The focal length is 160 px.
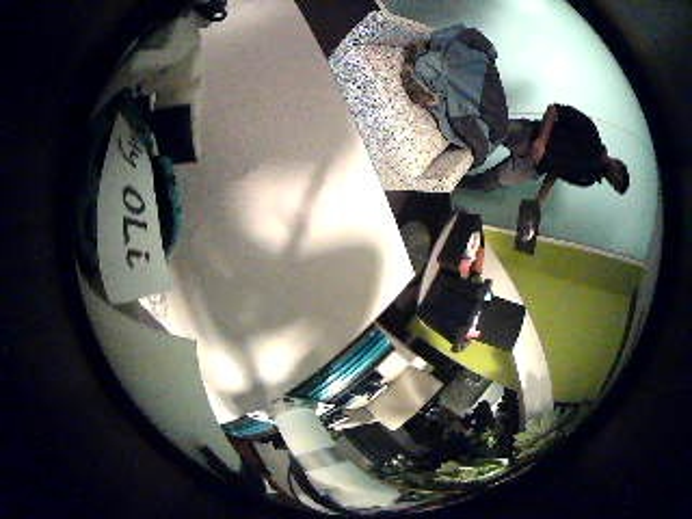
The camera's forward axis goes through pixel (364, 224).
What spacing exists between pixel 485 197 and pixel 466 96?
1.287 metres

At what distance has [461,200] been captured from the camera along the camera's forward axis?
1.813 meters

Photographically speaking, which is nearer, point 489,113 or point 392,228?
point 392,228

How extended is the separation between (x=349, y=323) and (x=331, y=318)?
31 millimetres

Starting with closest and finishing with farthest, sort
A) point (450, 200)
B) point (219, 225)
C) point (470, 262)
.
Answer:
point (219, 225) < point (470, 262) < point (450, 200)

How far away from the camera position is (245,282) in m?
0.115

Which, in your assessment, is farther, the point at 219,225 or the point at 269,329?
the point at 269,329

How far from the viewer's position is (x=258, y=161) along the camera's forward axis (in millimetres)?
110

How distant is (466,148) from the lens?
0.756 m

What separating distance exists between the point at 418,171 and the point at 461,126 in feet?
1.314

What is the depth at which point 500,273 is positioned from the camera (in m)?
1.283

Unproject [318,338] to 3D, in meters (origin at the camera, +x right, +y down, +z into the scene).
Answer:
(-0.059, 0.146, 0.167)

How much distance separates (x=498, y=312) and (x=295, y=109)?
3.670 ft

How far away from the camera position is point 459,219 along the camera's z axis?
3.034ft

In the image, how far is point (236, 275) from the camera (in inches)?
4.33

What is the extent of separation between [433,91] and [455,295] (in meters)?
1.002

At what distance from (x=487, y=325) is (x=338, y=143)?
3.473ft

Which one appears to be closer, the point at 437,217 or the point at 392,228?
the point at 392,228

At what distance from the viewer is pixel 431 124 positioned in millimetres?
727

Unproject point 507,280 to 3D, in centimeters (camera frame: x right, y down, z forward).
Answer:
(138.8, 58.8, 120.3)

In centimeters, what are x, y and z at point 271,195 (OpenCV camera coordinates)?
(-7.9, -2.1, 12.1)

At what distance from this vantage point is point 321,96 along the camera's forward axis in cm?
12.9

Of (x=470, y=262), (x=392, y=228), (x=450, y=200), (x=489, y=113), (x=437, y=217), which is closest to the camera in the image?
(x=392, y=228)
